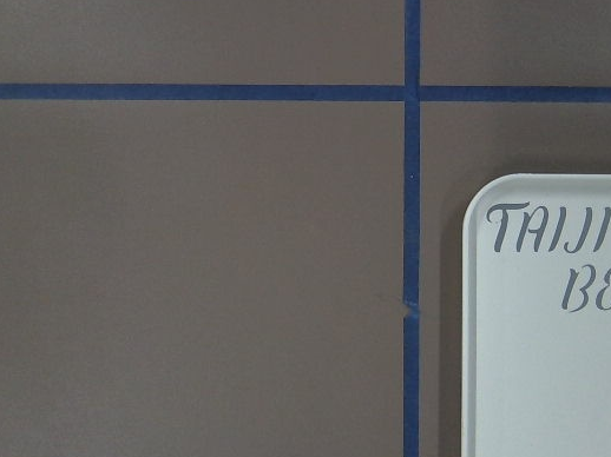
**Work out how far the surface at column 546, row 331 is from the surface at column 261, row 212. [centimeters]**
Around 19.4 cm.

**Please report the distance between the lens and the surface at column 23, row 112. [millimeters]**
Depth: 352 mm.

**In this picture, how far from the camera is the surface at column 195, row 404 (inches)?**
Around 13.7 in.

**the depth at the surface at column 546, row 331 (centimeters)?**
Somewhere near 33.7 cm.

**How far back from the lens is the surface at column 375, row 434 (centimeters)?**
34.4 cm from the camera.

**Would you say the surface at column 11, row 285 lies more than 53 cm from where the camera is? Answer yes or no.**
no

